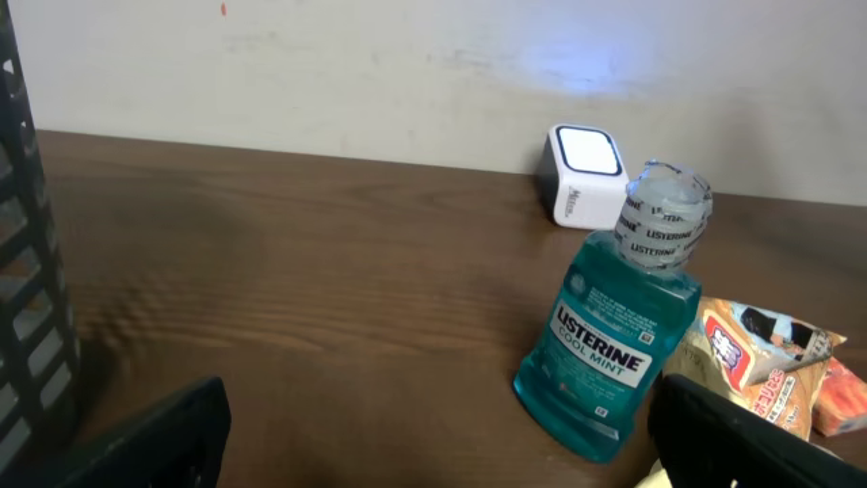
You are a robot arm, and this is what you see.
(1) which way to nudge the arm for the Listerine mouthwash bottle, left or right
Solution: right
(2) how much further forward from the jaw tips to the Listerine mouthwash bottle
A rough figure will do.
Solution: roughly 115 millimeters
